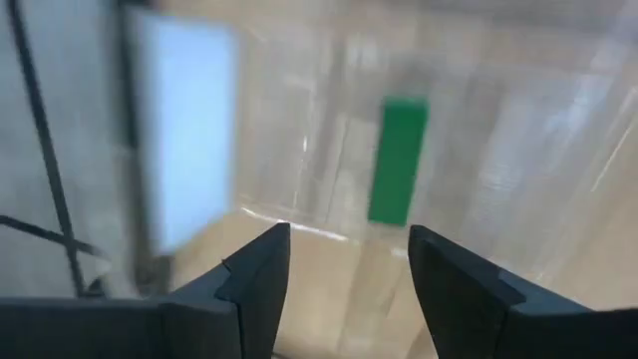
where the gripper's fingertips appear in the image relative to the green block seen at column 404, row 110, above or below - Below.
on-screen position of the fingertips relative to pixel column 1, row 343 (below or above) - Above.
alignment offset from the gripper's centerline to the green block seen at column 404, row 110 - Right: 3.8 centimeters, up: 3.0 centimeters.
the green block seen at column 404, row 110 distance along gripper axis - 9.8 centimeters.
